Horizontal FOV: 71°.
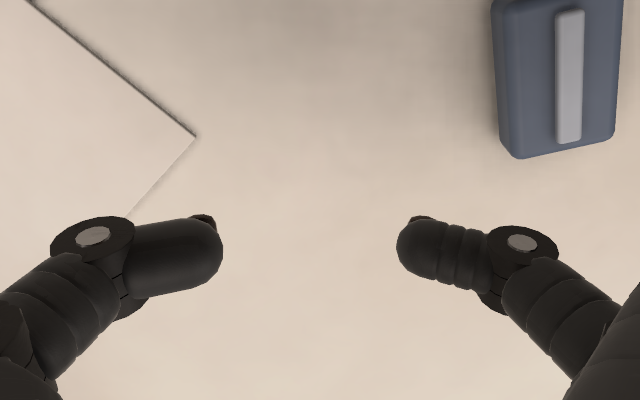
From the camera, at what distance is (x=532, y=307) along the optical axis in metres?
0.096

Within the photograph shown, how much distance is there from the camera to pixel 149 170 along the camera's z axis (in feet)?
0.765

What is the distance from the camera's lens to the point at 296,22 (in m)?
0.197

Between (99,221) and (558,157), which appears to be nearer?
(99,221)

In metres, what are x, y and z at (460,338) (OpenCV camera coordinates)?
(0.093, 0.092, 0.297)

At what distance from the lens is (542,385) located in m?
0.320

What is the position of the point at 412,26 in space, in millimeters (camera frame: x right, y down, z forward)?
(41, -76, 197)

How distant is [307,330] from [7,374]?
0.232 metres

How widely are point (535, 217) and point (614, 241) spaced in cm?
5.1

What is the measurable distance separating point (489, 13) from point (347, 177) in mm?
100

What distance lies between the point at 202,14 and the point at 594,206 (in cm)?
22.2

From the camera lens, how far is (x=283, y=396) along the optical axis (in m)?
0.331

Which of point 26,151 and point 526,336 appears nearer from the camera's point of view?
point 26,151

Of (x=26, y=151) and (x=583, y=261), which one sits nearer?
(x=26, y=151)

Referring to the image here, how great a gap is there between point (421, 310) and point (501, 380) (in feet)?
0.303

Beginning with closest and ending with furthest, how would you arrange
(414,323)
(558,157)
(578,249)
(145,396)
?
(558,157) → (578,249) → (414,323) → (145,396)

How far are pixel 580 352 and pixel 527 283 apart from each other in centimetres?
1.7

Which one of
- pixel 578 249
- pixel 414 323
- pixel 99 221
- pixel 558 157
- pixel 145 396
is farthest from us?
pixel 145 396

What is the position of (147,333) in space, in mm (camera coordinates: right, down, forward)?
(-115, 89, 300)

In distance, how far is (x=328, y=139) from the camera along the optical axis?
22.6 centimetres

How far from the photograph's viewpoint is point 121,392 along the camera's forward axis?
33.3 centimetres

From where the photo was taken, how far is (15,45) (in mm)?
202

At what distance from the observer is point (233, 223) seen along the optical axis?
0.253 metres
